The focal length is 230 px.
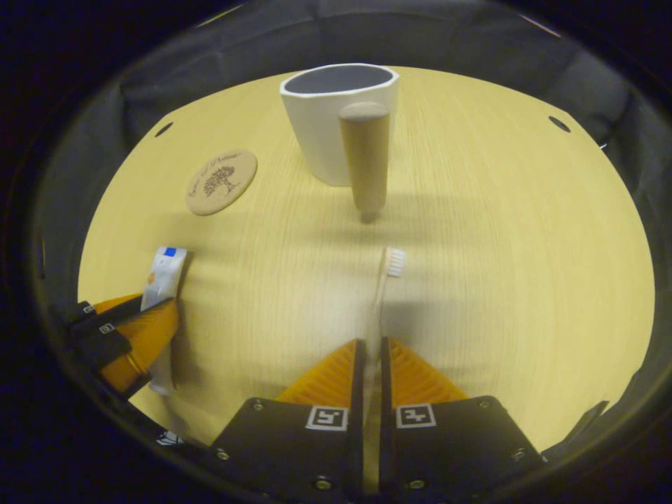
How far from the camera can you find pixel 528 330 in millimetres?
123

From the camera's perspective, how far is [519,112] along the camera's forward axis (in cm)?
22.0

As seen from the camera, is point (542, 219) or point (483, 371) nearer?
point (483, 371)

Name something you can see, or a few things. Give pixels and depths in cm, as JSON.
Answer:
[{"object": "wooden toothbrush", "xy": [381, 294], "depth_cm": 15.3}, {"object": "white cup", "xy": [332, 122], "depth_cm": 11.6}, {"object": "wooden peg handle", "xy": [365, 157], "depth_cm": 10.6}]

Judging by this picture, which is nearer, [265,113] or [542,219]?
[542,219]

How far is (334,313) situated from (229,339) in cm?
9.1

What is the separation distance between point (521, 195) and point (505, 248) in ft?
0.259

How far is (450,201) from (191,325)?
0.862 ft

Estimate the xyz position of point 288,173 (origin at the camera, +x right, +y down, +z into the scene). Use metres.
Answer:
(-0.048, -0.085, 0.203)

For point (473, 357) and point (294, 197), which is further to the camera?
point (294, 197)

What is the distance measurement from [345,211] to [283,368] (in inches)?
5.78

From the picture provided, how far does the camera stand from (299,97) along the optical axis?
0.101 metres

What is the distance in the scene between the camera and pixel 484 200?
0.169 m

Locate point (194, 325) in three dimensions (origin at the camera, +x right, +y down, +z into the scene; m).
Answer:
(-0.129, 0.071, 0.163)

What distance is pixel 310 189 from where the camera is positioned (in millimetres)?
193

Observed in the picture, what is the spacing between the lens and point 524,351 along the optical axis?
117 millimetres

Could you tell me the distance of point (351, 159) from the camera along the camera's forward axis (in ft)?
0.364

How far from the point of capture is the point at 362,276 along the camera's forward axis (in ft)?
0.525
